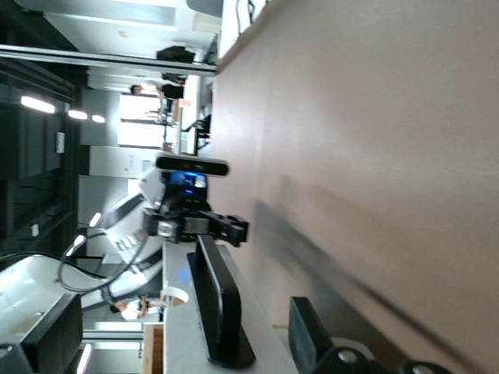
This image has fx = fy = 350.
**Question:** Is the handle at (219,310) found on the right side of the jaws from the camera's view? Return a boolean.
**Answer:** True

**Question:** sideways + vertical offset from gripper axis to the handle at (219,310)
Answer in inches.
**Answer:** It's 0.6 inches right and 1.2 inches down in the gripper's frame.

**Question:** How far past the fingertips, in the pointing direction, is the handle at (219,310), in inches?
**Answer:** 2.1 inches from the fingertips.

